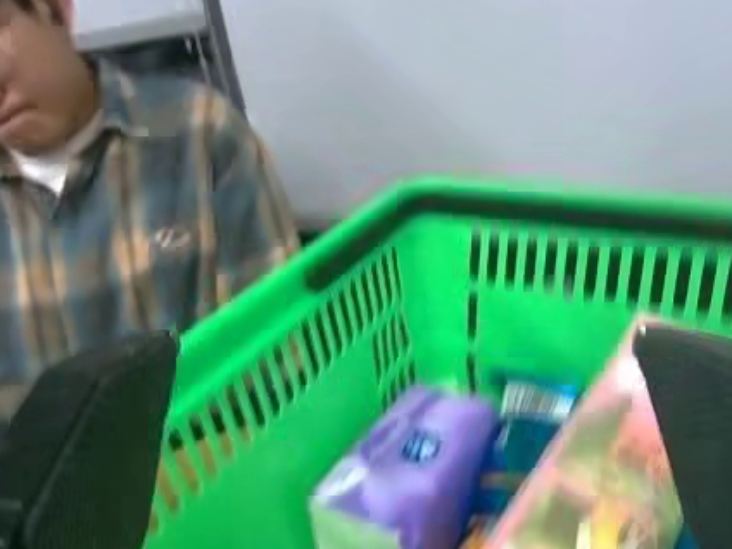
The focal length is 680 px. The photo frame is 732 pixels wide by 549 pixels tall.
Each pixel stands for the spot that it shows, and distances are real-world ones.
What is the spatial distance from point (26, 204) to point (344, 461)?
55.1 cm

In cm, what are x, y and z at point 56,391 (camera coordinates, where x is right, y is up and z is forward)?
(-3.5, -1.3, 7.5)

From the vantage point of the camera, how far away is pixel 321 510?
1.126ft

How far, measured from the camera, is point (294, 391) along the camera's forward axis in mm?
356

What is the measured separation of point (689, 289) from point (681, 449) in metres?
0.30

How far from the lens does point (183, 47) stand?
3.321 feet

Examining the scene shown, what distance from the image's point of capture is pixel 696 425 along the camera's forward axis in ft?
0.30

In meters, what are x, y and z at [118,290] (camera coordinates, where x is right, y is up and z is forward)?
(-0.272, -0.019, 0.738)

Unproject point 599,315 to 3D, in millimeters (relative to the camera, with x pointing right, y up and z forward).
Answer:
(136, -24, 400)

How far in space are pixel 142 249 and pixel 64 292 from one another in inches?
3.77

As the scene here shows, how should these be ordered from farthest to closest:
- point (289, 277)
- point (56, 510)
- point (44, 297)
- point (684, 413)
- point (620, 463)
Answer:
1. point (44, 297)
2. point (289, 277)
3. point (620, 463)
4. point (684, 413)
5. point (56, 510)

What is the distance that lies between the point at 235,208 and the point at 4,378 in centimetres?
31.5

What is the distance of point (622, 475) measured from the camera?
261 mm

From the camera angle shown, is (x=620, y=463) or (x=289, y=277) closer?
(x=620, y=463)

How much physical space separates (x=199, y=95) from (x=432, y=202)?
0.45 m

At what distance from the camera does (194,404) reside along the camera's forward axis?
0.960 ft

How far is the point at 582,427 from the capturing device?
0.940ft

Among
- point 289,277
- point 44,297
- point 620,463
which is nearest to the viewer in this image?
point 620,463

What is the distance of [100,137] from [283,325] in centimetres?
51.7

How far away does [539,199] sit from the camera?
404 millimetres

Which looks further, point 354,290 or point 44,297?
point 44,297

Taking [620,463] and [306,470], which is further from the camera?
[306,470]

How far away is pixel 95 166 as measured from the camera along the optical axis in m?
0.75
